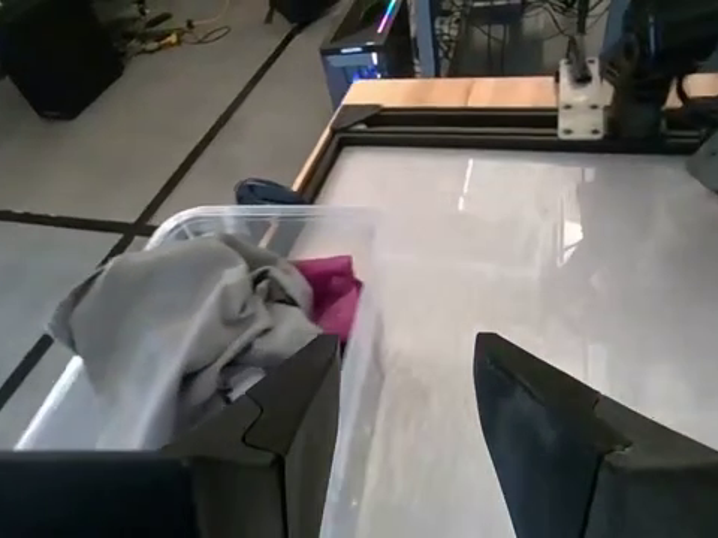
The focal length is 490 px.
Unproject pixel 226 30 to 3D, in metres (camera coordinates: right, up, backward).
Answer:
(-0.966, 1.741, -3.545)

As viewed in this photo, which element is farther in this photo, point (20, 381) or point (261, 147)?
point (261, 147)

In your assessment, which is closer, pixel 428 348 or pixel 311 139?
pixel 428 348

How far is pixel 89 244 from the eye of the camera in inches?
85.42

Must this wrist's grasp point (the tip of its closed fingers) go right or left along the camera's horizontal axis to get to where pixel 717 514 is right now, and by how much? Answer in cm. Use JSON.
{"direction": "right", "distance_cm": 2.0}

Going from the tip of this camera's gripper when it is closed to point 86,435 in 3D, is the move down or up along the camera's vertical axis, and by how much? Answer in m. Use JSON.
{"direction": "down", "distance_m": 0.084}

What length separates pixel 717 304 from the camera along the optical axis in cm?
41.7

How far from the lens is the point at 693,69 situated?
485 millimetres

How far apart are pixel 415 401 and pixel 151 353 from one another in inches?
8.63

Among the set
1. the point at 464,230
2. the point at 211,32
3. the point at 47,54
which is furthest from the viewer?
the point at 211,32

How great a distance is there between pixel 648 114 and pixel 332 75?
1.438 metres

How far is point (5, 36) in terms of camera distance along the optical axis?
105.15 inches

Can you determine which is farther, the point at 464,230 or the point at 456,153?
the point at 456,153

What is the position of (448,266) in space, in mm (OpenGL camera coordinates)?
(92, 2, -503)

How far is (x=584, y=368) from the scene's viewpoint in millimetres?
401

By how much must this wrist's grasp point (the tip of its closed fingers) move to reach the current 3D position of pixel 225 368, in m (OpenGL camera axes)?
(-0.095, -0.041, -0.191)

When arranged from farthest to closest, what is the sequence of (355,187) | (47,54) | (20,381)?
1. (47,54)
2. (20,381)
3. (355,187)

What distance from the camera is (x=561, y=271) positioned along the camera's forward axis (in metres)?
0.472

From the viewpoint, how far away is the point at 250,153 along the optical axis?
2.416 metres

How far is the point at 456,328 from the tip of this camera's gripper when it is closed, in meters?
0.354

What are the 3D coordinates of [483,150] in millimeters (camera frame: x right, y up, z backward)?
(161, 153, -621)

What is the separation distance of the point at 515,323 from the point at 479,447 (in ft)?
0.402

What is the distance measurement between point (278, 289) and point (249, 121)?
97.32 inches

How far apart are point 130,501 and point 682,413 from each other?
0.433 m

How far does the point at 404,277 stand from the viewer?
50.4cm

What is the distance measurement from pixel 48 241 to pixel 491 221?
2334 mm

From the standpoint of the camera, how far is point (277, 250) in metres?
0.380
